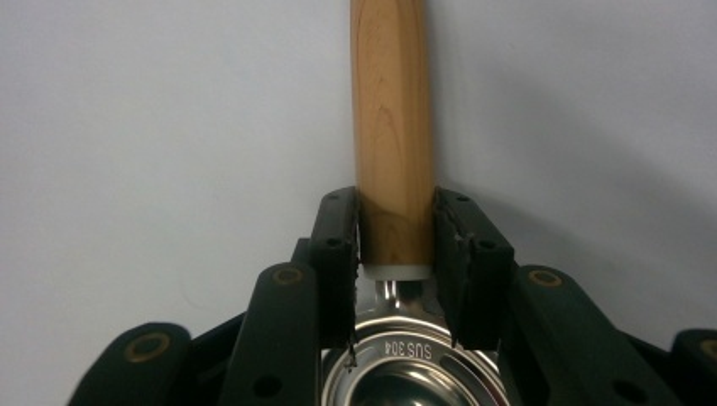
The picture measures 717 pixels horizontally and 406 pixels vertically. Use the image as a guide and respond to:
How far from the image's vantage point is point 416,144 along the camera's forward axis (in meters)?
0.09

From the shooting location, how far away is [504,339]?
0.241 ft

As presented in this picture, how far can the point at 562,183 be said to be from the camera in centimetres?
10.7

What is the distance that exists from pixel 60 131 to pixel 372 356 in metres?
0.16

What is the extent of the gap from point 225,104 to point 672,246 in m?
0.15

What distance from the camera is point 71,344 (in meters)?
0.15

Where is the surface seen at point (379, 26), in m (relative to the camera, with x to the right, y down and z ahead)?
(0.006, -0.045, 0.093)

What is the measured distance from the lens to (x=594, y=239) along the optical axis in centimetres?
10.5

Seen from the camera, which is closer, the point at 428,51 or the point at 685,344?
the point at 685,344

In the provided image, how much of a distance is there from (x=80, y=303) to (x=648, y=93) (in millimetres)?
215

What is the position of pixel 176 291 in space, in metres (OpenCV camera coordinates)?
(-0.069, 0.034, 0.139)

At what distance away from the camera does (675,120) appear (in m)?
0.10

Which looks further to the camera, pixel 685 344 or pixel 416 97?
pixel 416 97

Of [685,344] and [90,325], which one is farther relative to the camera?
[90,325]

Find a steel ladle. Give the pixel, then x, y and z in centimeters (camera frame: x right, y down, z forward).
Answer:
(406, 374), at (1.2, 4.3, 9.1)

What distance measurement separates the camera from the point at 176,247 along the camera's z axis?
13.9cm

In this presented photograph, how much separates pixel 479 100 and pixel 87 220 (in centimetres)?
15.9

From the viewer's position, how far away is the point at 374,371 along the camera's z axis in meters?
0.09
